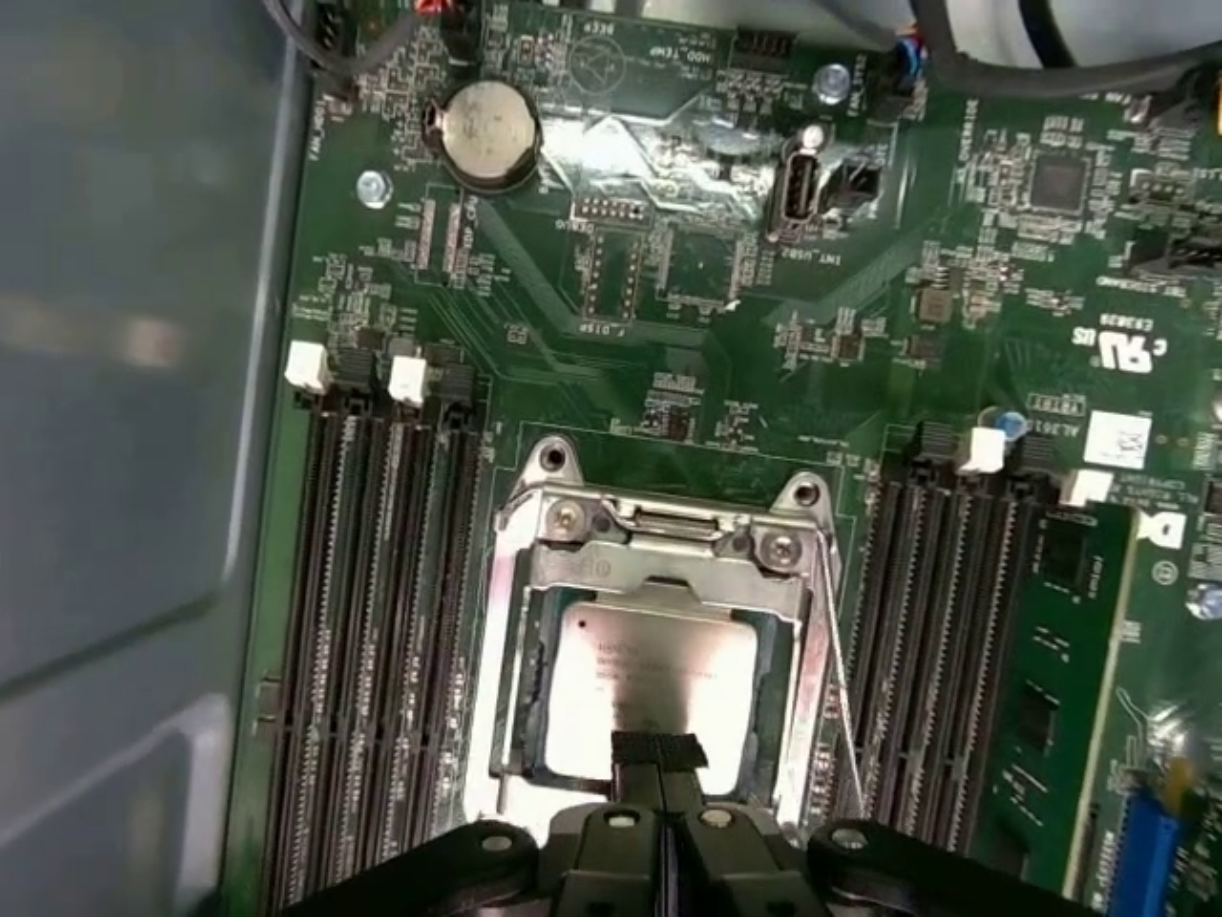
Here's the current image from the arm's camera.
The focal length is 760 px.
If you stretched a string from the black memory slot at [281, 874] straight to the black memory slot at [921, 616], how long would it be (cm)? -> 15.5 cm
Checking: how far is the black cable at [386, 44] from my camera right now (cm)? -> 14.8 cm
